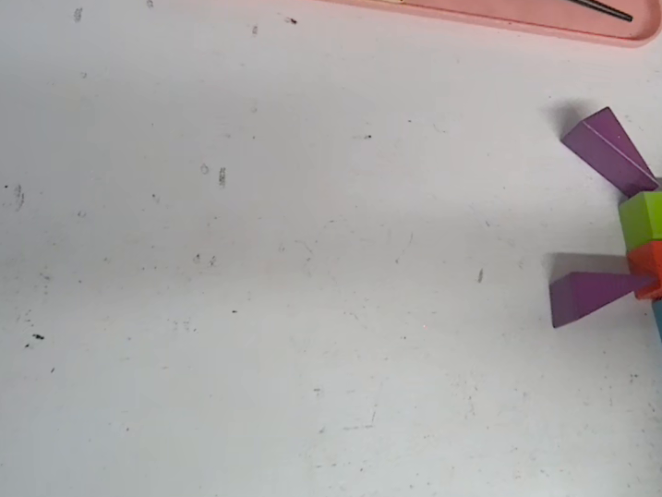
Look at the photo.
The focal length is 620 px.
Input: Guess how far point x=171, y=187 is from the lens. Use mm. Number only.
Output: 357
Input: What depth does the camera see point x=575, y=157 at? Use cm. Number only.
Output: 39.8
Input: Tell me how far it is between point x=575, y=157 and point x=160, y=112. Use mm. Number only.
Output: 262
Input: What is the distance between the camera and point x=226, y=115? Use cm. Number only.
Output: 37.2
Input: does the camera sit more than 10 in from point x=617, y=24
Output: yep
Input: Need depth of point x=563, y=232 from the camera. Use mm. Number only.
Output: 381
